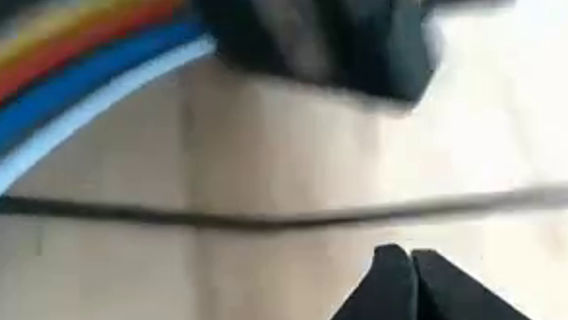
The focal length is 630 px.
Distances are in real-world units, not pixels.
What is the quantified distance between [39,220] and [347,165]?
0.08m

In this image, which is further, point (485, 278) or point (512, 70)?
point (512, 70)

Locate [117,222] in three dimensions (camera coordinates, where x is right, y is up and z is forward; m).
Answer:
(-0.033, -0.013, 0.130)

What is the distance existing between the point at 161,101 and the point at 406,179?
0.07m

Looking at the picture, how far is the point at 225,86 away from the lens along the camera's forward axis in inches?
6.34

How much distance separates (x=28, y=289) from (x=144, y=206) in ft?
0.09

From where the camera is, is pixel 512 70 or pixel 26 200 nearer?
pixel 26 200

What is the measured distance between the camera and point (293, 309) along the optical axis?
0.14 metres

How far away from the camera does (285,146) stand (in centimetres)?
16.2

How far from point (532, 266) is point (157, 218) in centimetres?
12.2

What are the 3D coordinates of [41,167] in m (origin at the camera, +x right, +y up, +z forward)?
(-0.047, -0.002, 0.128)

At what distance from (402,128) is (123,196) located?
9.1 centimetres

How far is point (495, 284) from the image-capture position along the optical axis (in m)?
0.18

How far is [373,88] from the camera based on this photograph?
0.13 m

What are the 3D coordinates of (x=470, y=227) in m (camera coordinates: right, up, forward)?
(0.057, -0.021, 0.185)

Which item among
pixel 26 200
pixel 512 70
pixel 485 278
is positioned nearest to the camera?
pixel 26 200

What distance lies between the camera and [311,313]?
5.66 inches

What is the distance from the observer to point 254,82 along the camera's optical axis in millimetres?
167

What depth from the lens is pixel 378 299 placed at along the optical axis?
81 mm

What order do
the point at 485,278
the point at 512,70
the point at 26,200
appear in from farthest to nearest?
1. the point at 512,70
2. the point at 485,278
3. the point at 26,200

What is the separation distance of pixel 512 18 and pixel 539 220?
97 millimetres

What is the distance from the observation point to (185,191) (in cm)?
14.2

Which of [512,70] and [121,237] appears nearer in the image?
[121,237]
